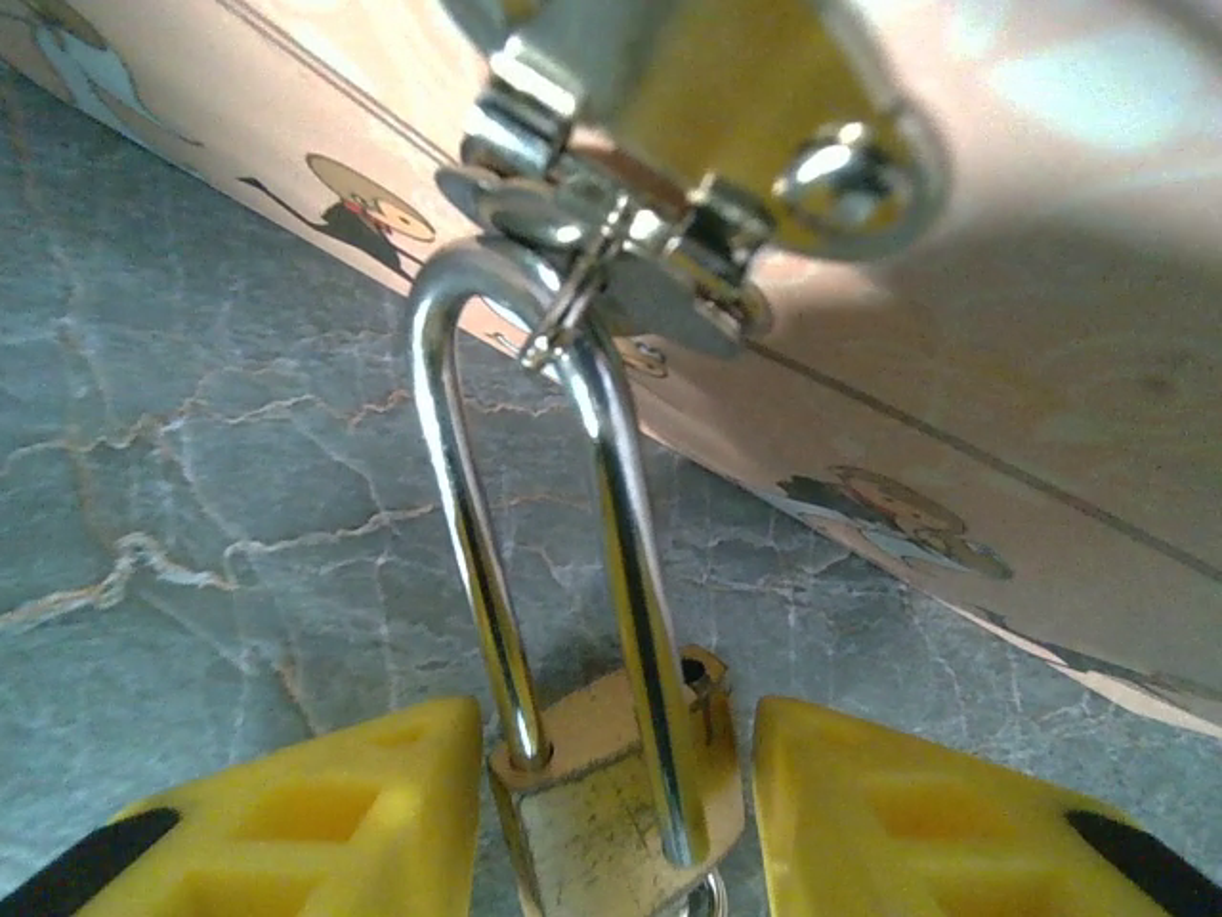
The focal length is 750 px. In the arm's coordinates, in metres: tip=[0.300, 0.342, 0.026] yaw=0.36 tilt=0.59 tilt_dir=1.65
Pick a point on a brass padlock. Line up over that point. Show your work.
Brass padlock: at (608, 812)
Spot straight below the gripper: (621, 733)
Error right in the image: about -0.004 m
Error up in the image: about -0.005 m
Image right, in the arm's axes = (cos(yaw), sin(yaw)) = (cos(0.36), sin(0.36)) = (0.936, 0.352)
Image up, in the arm's axes = (-sin(yaw), cos(yaw)) = (-0.352, 0.936)
Move = error right * image right + error up * image up = -0.004 * (0.936, 0.352) + (-0.005) * (-0.352, 0.936) = (-0.002, -0.006) m
Target = tip + move = (0.300, 0.342) + (-0.002, -0.006) = (0.298, 0.336) m
Length of the move = sqrt((-0.002)^2 + (-0.006)^2) = 0.006 m
Lined up to begin with (within 0.02 m)? 0.006 < 0.02, so yes
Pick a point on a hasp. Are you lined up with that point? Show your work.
Hasp: at (596, 228)
Spot straight below the gripper: (621, 733)
Error right in the image: about -0.012 m
Error up in the image: about 0.043 m
Image right, in the arm's axes = (cos(yaw), sin(yaw)) = (cos(0.36), sin(0.36)) = (0.936, 0.352)
Image up, in the arm's axes = (-sin(yaw), cos(yaw)) = (-0.352, 0.936)
Move = error right * image right + error up * image up = -0.012 * (0.936, 0.352) + 0.043 * (-0.352, 0.936) = (-0.026, 0.036) m
Target = tip + move = (0.300, 0.342) + (-0.026, 0.036) = (0.274, 0.378) m
Length of the move = sqrt((-0.026)^2 + 0.036^2) = 0.044 m
Lined up (within 0.02 m)? 0.044 >= 0.02, so no
